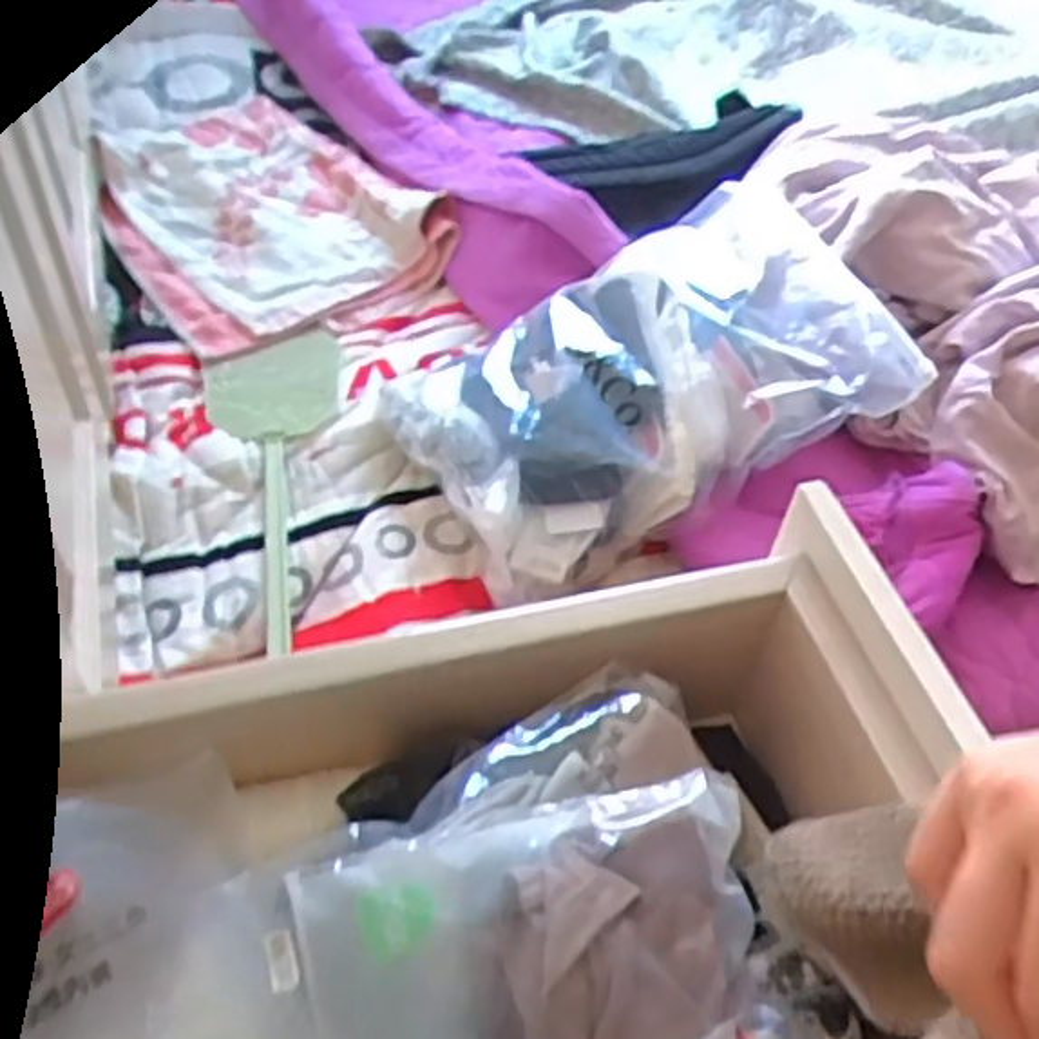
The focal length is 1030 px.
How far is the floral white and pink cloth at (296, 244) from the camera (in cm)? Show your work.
Edge pixels: (103, 227), (453, 227)
True size: about 37.7 cm
Apparent size = 453 - 103 = 350 px
Depth = focal length * true size / apparent size = 1030 * 37.7 / 350 = 110.9 cm
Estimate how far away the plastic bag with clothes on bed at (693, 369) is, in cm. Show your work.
Edge pixels: (455, 512), (857, 278)
True size: about 38.7 cm
Apparent size = sqrt((857 - 455)^2 + (512 - 278)^2) = 465 px
Depth = focal length * true size / apparent size = 1030 * 38.7 / 465 = 85.7 cm
